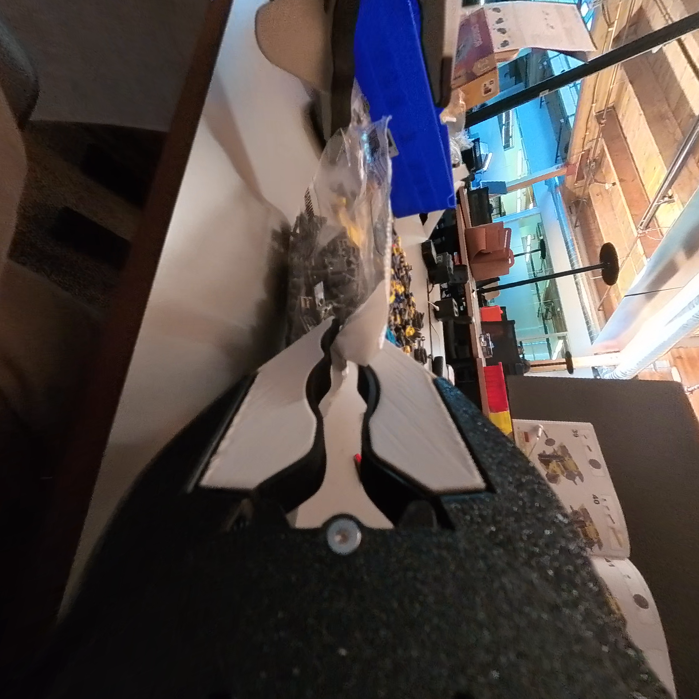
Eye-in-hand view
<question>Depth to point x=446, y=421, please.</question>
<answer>Approximately 8.0 cm</answer>
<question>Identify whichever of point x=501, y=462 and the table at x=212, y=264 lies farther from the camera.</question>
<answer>The table at x=212, y=264</answer>
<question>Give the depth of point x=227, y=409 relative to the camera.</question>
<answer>Approximately 8.4 cm</answer>
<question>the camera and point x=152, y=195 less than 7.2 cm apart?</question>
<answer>No</answer>
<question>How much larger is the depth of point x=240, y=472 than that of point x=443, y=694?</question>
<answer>Approximately 3.0 cm</answer>
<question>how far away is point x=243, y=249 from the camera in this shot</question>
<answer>Approximately 18.7 cm</answer>
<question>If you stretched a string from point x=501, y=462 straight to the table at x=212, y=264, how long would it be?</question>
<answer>Approximately 16.5 cm</answer>
